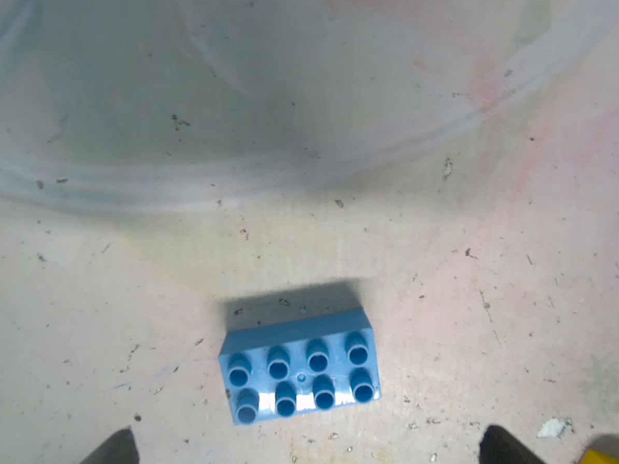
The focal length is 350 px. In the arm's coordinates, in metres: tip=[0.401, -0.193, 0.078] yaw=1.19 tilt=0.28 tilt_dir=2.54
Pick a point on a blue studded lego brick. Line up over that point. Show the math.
Blue studded lego brick: at (265, 395)
Going straight down, the gripper lands at: (301, 339)
Error right in the image ≈ -0.015 m
Error up in the image ≈ -0.023 m
Image right, in the arm's axes = (cos(yaw), sin(yaw)) = (cos(1.19), sin(1.19)) = (0.372, 0.928)
Image up, in the arm's axes = (-sin(yaw), cos(yaw)) = (-0.928, 0.372)
Move = error right · image right + error up · image up = -0.015 · (0.372, 0.928) + (-0.023) · (-0.928, 0.372) = (0.016, -0.022) m
Goal = tip + move = (0.401, -0.193) + (0.016, -0.022) = (0.417, -0.215) m
Distance to move = √(0.016² + (-0.022)²) = 0.027 m
Lined up to begin with (within 0.02 m)? 0.027 ≥ 0.02, so no
